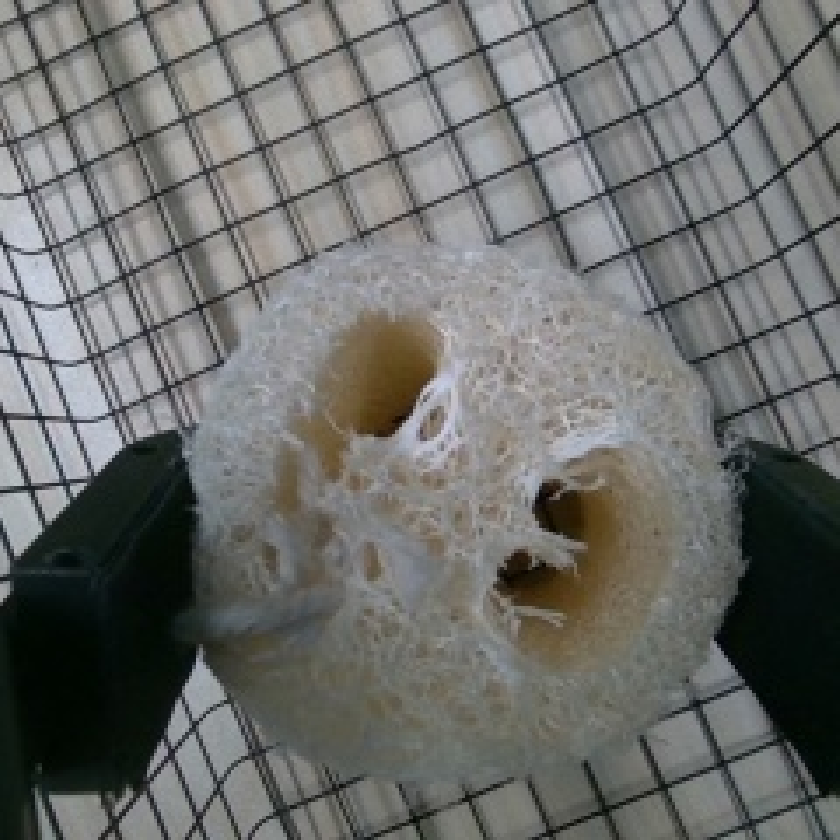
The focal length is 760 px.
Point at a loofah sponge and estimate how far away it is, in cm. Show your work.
Location: (467, 526)
Endpoints: (201, 514), (736, 514)
Size in pixels = 736 - 201 = 535 px
Actual size: about 5.3 cm
Distance = focal length * actual size / size in pixels = 760 * 5.3 / 535 = 7.5 cm
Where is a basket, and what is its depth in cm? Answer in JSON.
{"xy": [19, 183], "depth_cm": 16.9}
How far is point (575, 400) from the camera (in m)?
0.07
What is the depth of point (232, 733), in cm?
16.4
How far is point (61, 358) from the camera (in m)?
0.17
